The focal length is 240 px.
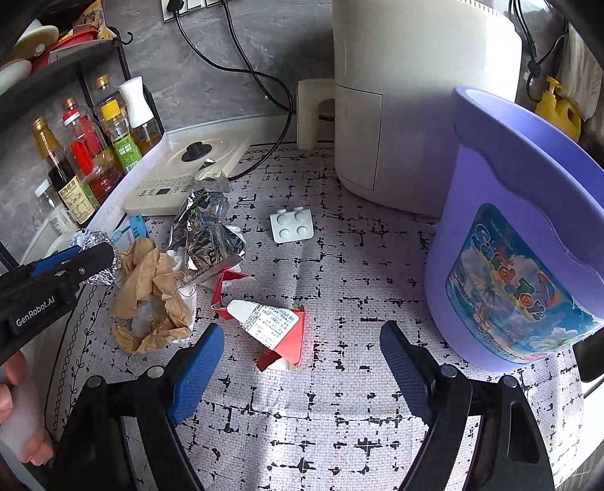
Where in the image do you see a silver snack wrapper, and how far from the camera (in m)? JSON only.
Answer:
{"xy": [208, 238], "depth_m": 0.203}

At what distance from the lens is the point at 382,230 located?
25.0 cm

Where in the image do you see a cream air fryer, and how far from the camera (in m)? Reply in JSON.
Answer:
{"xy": [418, 90], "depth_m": 0.152}

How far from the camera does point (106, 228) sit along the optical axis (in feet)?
0.96

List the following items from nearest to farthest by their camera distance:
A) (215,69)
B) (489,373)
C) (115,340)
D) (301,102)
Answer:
(489,373) < (115,340) < (301,102) < (215,69)

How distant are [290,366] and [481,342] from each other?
0.458ft

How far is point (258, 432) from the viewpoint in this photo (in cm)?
12.9

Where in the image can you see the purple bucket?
(515, 265)

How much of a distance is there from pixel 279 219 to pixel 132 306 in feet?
0.53

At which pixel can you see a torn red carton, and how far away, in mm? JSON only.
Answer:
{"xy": [274, 327], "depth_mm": 147}

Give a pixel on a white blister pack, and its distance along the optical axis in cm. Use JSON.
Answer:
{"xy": [292, 225], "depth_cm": 24.1}

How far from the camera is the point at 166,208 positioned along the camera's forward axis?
27.1cm

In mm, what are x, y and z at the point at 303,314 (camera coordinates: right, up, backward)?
(1, -46, -155)

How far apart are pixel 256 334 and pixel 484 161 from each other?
15.9cm

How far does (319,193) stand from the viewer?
0.30 metres

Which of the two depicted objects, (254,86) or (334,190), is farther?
(254,86)

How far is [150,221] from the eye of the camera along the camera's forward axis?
30.1 cm

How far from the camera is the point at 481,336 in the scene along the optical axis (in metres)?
0.11

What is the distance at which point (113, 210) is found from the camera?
309 mm

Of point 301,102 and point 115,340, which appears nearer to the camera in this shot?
point 115,340

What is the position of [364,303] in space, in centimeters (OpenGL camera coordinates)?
(5.3, -4.9, -19.5)

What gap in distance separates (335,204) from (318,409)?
0.22 meters
